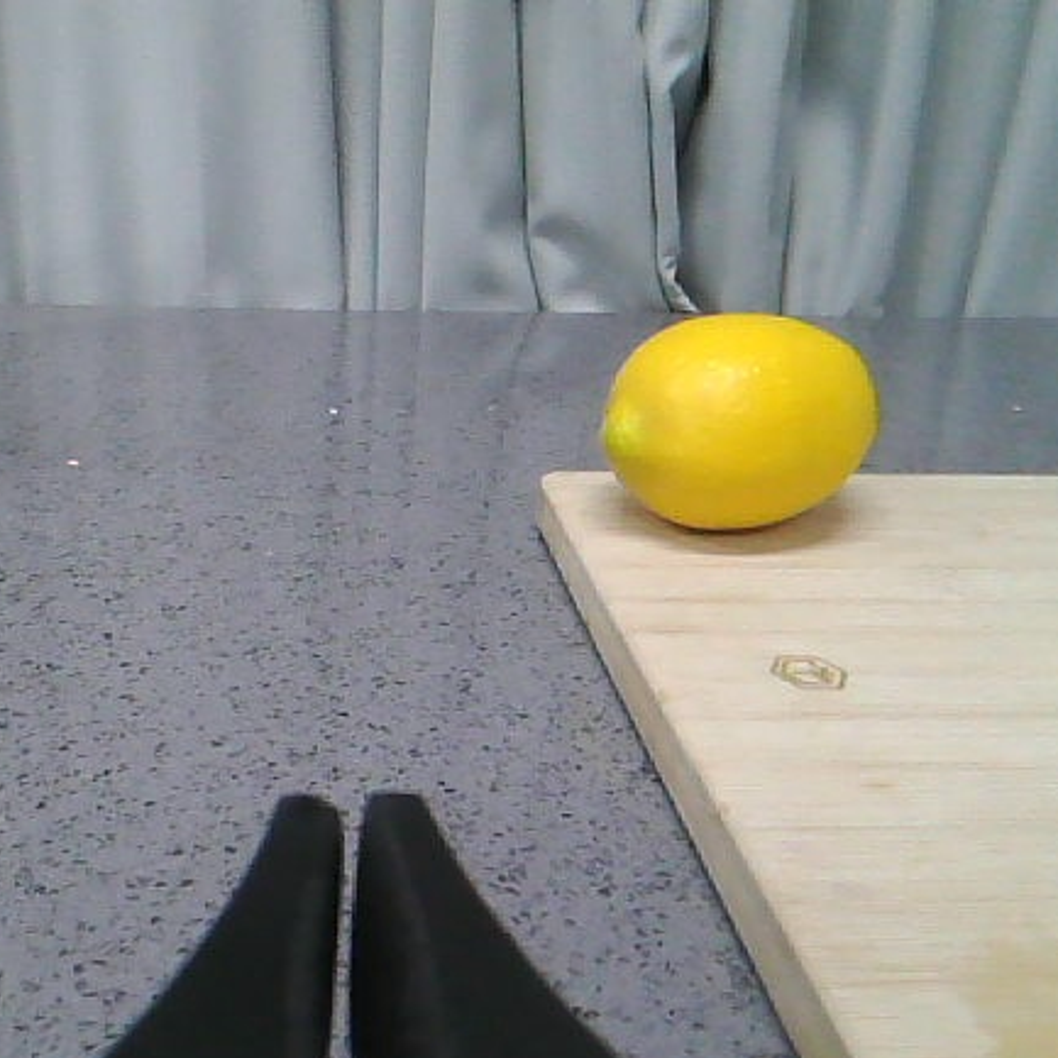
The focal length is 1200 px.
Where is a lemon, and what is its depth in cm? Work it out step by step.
Position in the image: (739, 416)
Edge pixels: (604, 421), (875, 421)
Span in pixels = 875 - 604 = 271 px
Physical span ≈ 7.8 cm
Depth = focal length · physical span / span in pixels = 1200 · 7.8 / 271 = 34.5 cm
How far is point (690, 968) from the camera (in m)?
0.226
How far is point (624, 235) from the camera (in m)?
0.705
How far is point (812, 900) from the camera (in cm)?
21.5
